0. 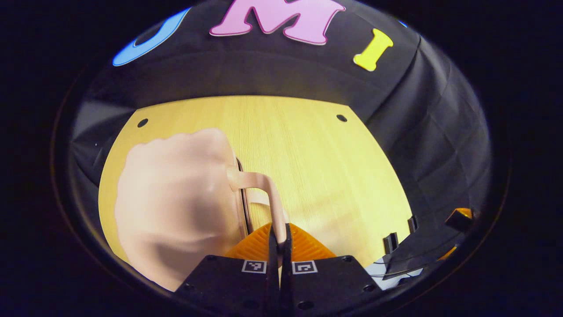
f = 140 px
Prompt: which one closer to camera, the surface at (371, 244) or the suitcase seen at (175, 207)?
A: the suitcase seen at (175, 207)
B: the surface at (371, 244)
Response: A: the suitcase seen at (175, 207)

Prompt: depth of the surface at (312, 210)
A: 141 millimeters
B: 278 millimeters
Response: B: 278 millimeters

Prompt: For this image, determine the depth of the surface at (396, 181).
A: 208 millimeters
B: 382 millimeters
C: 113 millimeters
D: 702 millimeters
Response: B: 382 millimeters

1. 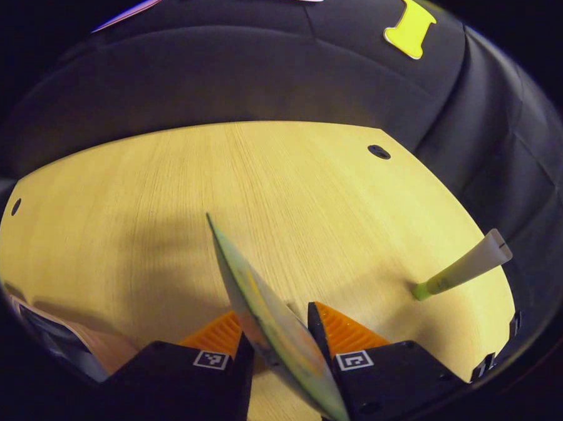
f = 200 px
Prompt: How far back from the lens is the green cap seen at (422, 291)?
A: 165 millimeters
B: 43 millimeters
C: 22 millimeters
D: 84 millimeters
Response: A: 165 millimeters

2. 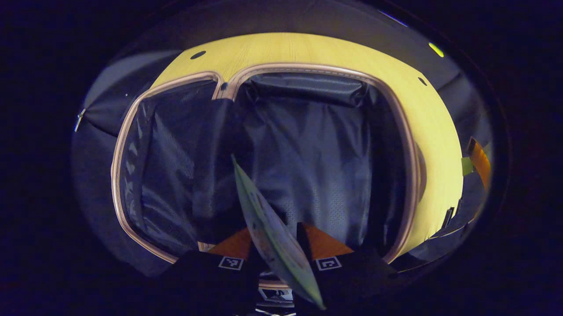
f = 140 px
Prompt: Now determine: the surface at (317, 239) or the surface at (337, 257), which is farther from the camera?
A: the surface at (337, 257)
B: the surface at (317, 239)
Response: B: the surface at (317, 239)

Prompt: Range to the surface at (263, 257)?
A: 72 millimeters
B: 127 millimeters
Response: A: 72 millimeters

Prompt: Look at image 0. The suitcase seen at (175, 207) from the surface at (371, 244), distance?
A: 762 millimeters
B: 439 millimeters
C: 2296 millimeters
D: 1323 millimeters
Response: B: 439 millimeters

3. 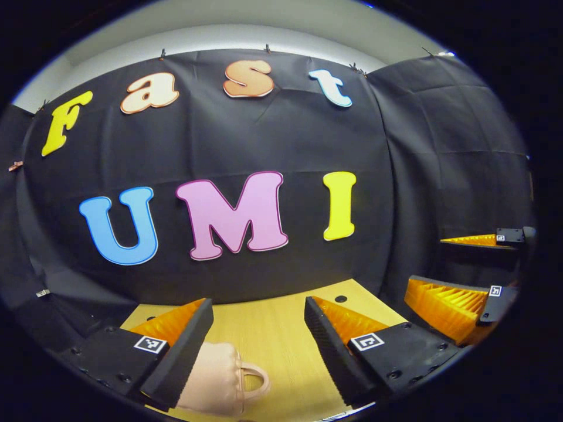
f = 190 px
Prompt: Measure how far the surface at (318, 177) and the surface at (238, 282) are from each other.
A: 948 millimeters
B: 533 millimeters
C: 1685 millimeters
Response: B: 533 millimeters

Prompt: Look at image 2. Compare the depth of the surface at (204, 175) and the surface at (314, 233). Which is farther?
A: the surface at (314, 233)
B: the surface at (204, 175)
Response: B: the surface at (204, 175)

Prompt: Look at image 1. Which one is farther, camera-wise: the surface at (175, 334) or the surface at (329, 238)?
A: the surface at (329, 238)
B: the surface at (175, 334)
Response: A: the surface at (329, 238)

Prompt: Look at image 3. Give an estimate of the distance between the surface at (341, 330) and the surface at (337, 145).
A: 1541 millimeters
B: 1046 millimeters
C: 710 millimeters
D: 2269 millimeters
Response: C: 710 millimeters

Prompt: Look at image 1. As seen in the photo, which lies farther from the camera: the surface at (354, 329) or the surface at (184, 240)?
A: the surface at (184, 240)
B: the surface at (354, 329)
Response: A: the surface at (184, 240)

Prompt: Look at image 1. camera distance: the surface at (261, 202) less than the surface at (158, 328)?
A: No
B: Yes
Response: A: No

